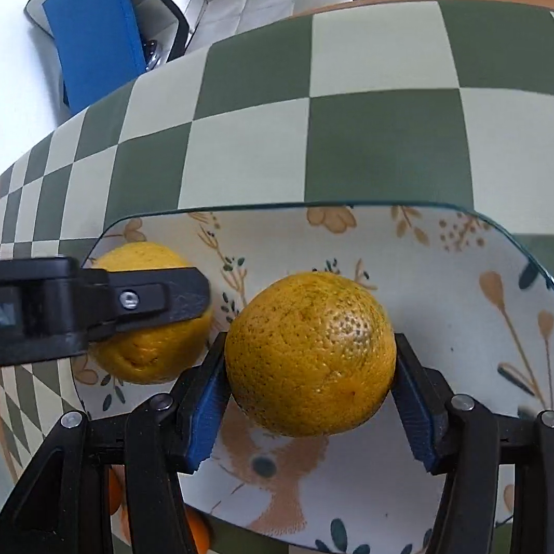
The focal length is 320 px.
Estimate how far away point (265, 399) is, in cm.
8.5
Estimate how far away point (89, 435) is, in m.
0.060
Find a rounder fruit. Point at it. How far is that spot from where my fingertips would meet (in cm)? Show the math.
Where the fingertips would meet: at (312, 345), depth ~ 12.9 cm
Rounder fruit: at (310, 353), depth ~ 8.3 cm
Ahead = object depth - fingertip depth = 8.3 - 12.9 = -4.6 cm
Right of the fingertips ~ -0.1 cm
Down from the fingertips ~ -1.1 cm
Total distance = sqrt(ahead**2 + right**2 + down**2) = sqrt((-4.6)**2 + (-0.1)**2 + (-1.1)**2) = 4.7 cm
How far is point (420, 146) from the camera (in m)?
0.136
